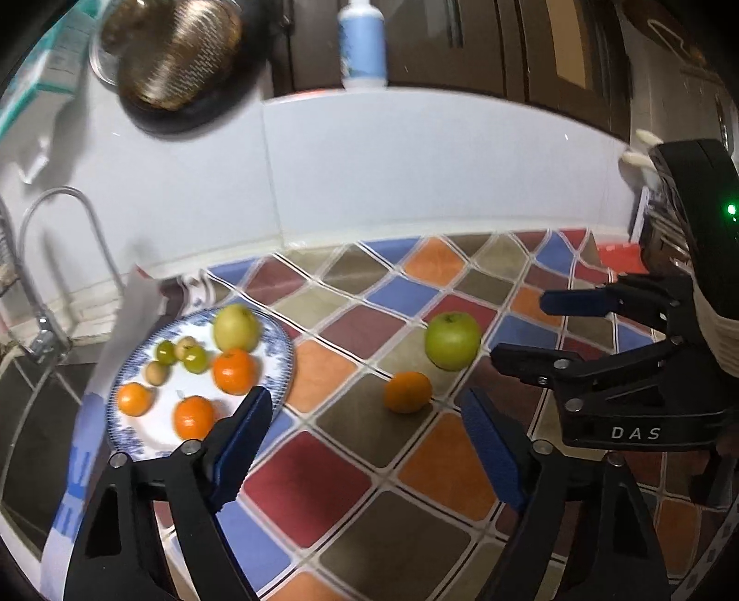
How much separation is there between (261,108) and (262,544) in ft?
1.384

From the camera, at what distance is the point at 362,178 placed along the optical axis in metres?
0.336

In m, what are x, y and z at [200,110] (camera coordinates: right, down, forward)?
(-0.195, -0.240, 0.227)

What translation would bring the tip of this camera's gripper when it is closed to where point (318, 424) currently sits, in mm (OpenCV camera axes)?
(-36, 50, 74)

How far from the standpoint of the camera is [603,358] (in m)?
0.085

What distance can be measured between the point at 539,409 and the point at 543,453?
164 mm

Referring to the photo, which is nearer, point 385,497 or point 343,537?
point 343,537

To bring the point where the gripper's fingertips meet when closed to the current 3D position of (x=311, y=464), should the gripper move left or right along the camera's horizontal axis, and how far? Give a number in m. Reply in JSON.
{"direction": "left", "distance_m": 0.039}

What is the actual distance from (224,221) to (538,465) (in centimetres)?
40.6

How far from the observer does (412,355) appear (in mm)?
259

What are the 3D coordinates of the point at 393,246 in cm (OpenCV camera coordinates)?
(3.6, -8.9, 36.5)

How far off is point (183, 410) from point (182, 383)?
0.080m

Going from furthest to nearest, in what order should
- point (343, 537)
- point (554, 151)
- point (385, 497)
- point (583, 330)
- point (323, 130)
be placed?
point (554, 151) → point (323, 130) → point (583, 330) → point (385, 497) → point (343, 537)

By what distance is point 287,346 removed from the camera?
26.0 cm

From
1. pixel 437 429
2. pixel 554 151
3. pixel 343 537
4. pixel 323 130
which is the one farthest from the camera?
pixel 554 151

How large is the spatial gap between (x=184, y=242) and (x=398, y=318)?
323 mm

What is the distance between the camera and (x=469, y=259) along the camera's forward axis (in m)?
0.378

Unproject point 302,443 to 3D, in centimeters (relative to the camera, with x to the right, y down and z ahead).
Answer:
(-4.7, 9.6, 19.1)

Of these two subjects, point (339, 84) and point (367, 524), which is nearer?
point (367, 524)

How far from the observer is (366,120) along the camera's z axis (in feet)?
0.955

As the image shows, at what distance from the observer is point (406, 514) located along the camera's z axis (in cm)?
14.5

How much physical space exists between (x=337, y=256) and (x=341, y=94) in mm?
214

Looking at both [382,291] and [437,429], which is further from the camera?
[382,291]

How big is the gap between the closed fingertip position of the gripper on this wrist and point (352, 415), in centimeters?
9.2

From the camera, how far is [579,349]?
24.0 cm

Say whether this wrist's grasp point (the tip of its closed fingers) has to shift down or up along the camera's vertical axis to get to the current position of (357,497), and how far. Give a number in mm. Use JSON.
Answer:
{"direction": "down", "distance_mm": 84}

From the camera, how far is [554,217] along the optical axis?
0.395m
